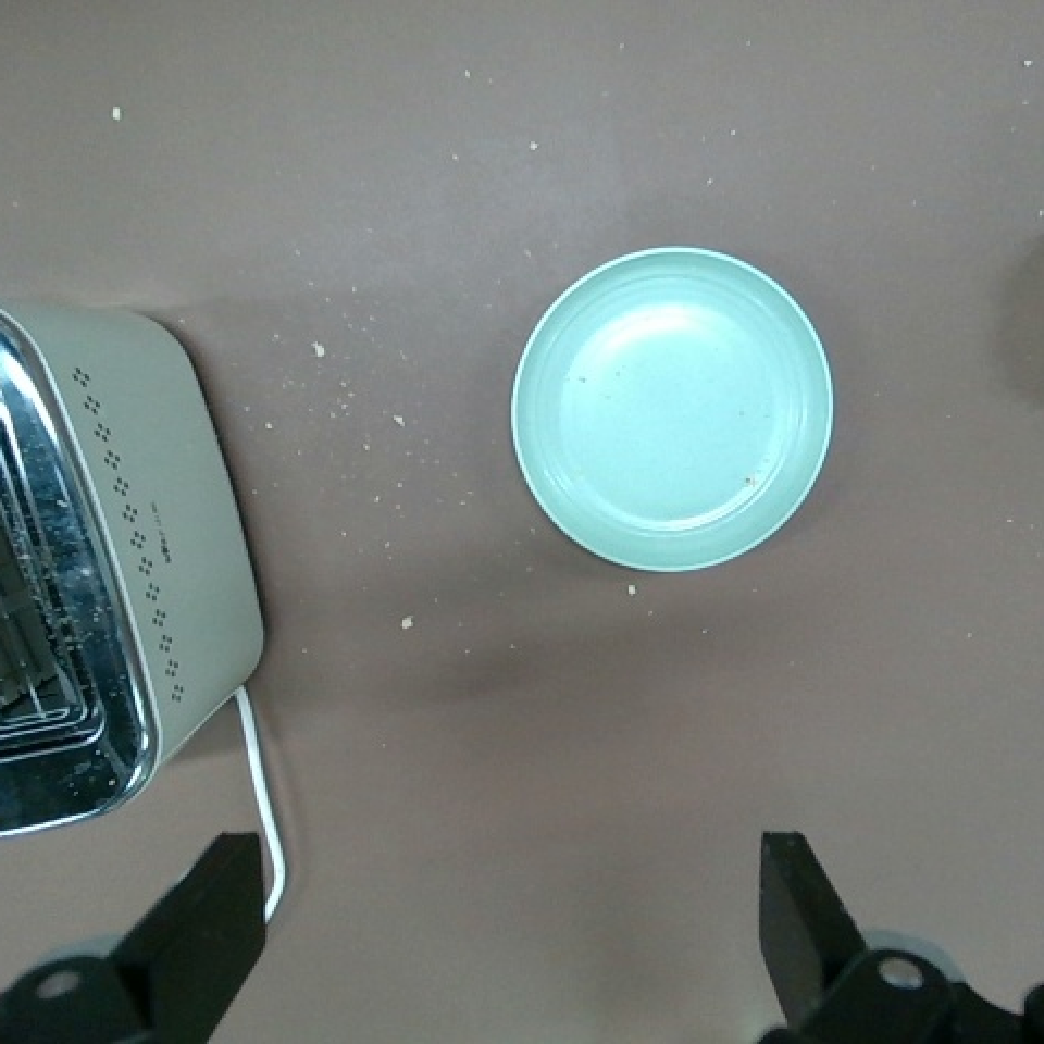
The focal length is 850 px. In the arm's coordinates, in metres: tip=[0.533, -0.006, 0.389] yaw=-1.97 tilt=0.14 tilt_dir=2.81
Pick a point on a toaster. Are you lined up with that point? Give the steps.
Toaster: pixel (46, 477)
Where the gripper would land: (545, 496)
Gap right in the image ≈ -0.210 m
Gap up in the image ≈ 0.043 m
Image right, in the arm's axes = (cos(yaw), sin(yaw)) = (cos(-1.97), sin(-1.97)) = (-0.389, -0.921)
Image up, in the arm's axes = (-sin(yaw), cos(yaw)) = (0.921, -0.389)
Move = gap right × image right + gap up × image up = -0.210 × (-0.389, -0.921) + 0.043 × (0.921, -0.389) = (0.121, 0.177) m
Target = tip + move = (0.533, -0.006) + (0.121, 0.177) = (0.654, 0.171) m
Length of the move = √(0.121² + 0.177²) = 0.214 m
Lined up (within 0.02 m)? 0.214 ≥ 0.02, so no
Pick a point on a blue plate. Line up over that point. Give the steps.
Blue plate: pixel (675, 379)
Where the gripper would land: (545, 496)
Gap right in the image ≈ 0.083 m
Gap up in the image ≈ 0.070 m
Image right, in the arm's axes = (cos(yaw), sin(yaw)) = (cos(-1.97), sin(-1.97)) = (-0.389, -0.921)
Image up, in the arm's axes = (-sin(yaw), cos(yaw)) = (0.921, -0.389)
Move = gap right × image right + gap up × image up = 0.083 × (-0.389, -0.921) + 0.070 × (0.921, -0.389) = (0.032, -0.104) m
Target = tip + move = (0.533, -0.006) + (0.032, -0.104) = (0.565, -0.110) m
Length of the move = √(0.032² + (-0.104)²) = 0.109 m
Lined up before moving (within 0.02 m)? 0.109 ≥ 0.02, so no
